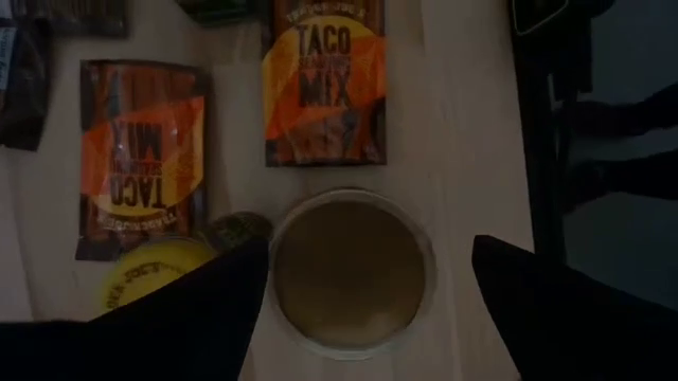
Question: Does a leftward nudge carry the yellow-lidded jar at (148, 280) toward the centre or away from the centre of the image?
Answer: Away from the centre.

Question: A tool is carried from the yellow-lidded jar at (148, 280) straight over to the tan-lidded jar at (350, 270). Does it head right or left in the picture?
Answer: Right.

